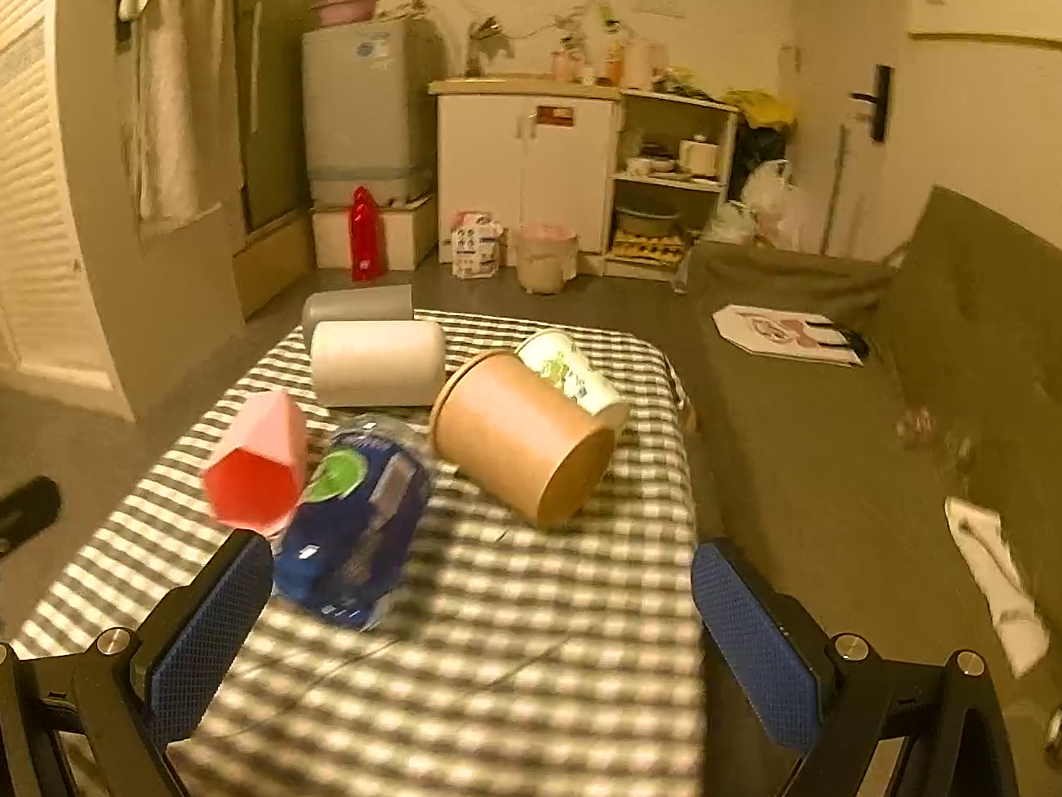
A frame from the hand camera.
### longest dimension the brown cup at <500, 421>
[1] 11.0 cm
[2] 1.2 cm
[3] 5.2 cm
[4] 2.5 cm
[1] 11.0 cm

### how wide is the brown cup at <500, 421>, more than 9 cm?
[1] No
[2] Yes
[1] No

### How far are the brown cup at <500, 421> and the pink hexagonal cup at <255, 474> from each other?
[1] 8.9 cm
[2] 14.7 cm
[2] 14.7 cm

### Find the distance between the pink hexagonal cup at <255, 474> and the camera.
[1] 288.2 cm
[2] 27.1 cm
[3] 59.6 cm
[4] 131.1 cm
[2] 27.1 cm

